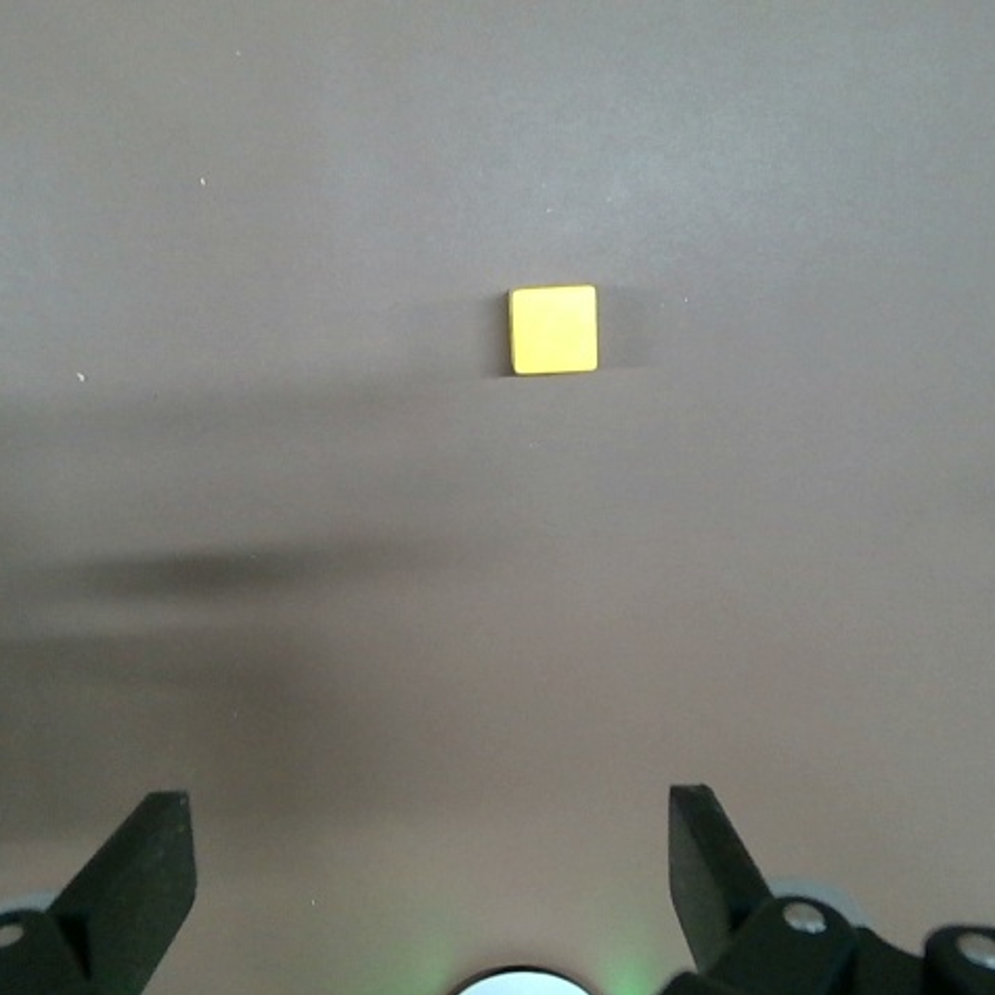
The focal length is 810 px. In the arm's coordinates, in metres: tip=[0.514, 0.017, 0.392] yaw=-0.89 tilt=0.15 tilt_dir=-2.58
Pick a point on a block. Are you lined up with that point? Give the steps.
Block: pixel (551, 315)
Going straight down, the gripper lands at: (472, 440)
Error right in the image ~ 0.049 m
Error up in the image ~ 0.083 m
Image right, in the arm's axes = (cos(yaw), sin(yaw)) = (cos(-0.89), sin(-0.89)) = (0.629, -0.777)
Image up, in the arm's axes = (-sin(yaw), cos(yaw)) = (0.777, 0.629)
Move = error right * image right + error up * image up = 0.049 * (0.629, -0.777) + 0.083 * (0.777, 0.629) = (0.095, 0.014) m
Goal = tip + move = (0.514, 0.017) + (0.095, 0.014) = (0.609, 0.031) m
Length of the move = sqrt(0.095**2 + 0.014**2) = 0.096 m
Lined up (within 0.02 m)? 0.096 >= 0.02, so no
